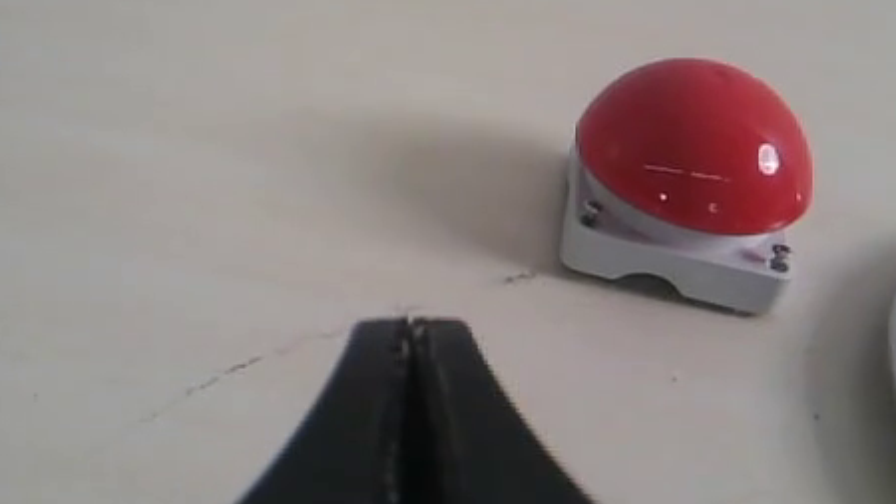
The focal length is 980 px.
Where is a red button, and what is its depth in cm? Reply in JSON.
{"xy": [689, 138], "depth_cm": 35.3}
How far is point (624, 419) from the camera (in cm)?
33.5
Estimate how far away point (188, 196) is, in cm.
41.1
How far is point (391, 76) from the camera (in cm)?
50.1
